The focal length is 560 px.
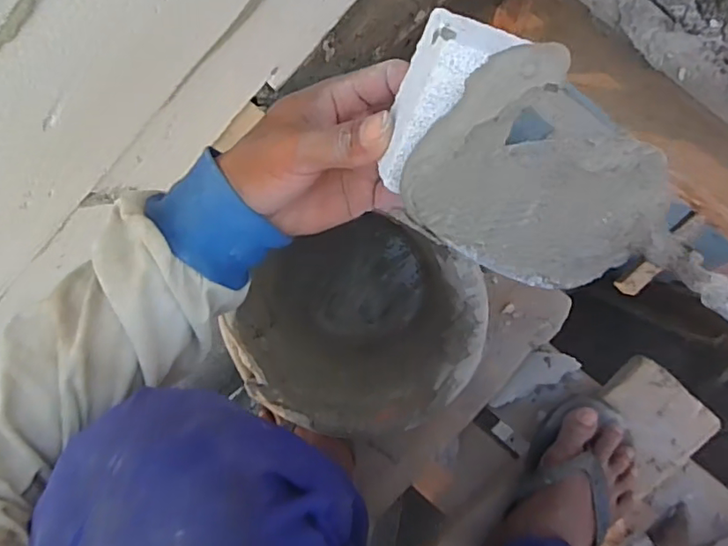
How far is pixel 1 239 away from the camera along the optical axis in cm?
51.8

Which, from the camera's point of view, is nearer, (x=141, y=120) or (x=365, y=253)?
(x=141, y=120)

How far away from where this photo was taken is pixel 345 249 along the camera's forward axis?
685 mm

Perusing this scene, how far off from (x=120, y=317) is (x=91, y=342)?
0.021 meters

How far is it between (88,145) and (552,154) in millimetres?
429

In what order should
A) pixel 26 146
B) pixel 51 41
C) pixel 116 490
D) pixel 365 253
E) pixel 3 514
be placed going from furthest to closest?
pixel 365 253, pixel 26 146, pixel 51 41, pixel 3 514, pixel 116 490

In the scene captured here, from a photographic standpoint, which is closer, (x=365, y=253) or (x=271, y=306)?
(x=271, y=306)

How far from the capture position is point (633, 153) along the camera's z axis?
27.6cm

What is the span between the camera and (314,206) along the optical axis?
1.142 feet

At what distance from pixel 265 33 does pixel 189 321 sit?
0.390 meters

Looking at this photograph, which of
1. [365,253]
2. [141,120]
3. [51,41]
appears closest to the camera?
[51,41]

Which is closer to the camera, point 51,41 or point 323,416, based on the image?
point 51,41

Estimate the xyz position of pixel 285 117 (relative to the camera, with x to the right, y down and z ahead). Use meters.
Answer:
(-0.044, -0.086, 0.313)

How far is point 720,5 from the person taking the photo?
26.37 inches

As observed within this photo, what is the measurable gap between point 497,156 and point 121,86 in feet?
1.224

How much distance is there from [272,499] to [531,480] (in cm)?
40.0

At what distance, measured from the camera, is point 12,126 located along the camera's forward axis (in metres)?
0.428

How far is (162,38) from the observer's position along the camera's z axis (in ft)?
1.569

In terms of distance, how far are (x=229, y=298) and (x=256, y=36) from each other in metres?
0.356

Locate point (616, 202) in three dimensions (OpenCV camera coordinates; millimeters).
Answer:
(131, -36, 292)

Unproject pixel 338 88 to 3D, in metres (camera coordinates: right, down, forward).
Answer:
(-0.014, -0.104, 0.319)

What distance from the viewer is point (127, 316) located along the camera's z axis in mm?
328

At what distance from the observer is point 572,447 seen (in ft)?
1.918
